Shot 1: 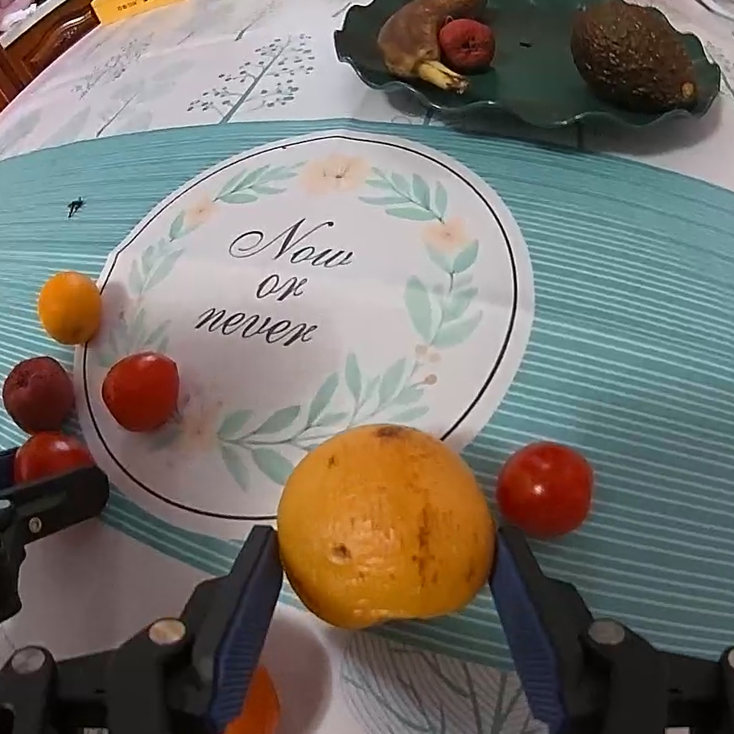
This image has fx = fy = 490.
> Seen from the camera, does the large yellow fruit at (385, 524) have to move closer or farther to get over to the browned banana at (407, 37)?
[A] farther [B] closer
A
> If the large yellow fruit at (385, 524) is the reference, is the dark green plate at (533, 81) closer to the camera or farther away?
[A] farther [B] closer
A
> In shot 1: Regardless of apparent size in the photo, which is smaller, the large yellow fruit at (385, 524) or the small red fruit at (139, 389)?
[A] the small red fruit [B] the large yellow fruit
A
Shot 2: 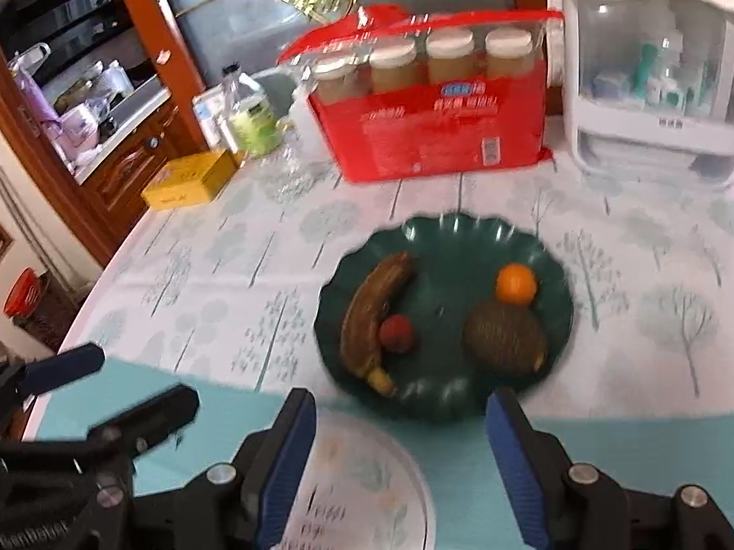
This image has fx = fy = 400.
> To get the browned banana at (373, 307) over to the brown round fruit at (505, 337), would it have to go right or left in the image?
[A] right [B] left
A
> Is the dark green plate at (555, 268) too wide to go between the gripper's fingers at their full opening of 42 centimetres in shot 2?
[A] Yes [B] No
B
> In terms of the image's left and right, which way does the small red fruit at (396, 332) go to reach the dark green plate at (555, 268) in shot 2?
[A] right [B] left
A
